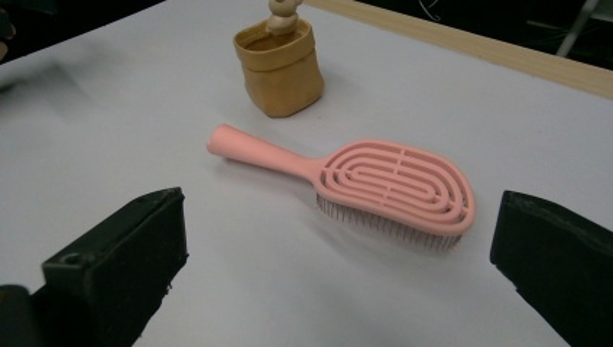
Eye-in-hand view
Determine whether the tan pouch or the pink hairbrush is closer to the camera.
the pink hairbrush

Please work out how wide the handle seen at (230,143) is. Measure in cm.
around 2.2 cm

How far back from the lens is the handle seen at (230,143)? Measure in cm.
around 27.6 cm

